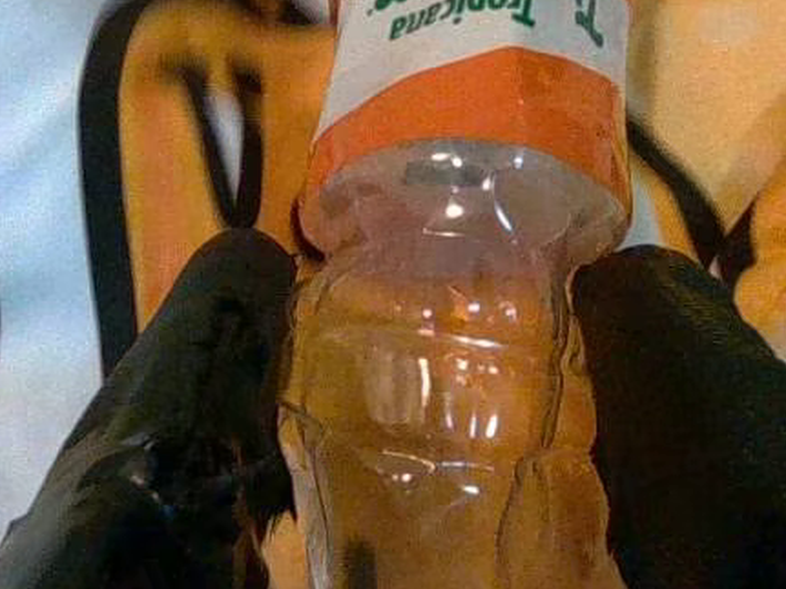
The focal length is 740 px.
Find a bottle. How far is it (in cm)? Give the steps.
Position in the image: (469, 177)
Opposite edges: (301, 207), (626, 217)
Size in the image = √((626 - 301)² + (217 - 207)²) = 325 px
Actual size ≈ 4.4 cm
Distance = focal length · actual size / size in the image = 740 · 4.4 / 325 = 10.0 cm
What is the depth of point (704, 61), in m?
0.14
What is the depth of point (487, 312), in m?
0.09
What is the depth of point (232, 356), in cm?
7.7
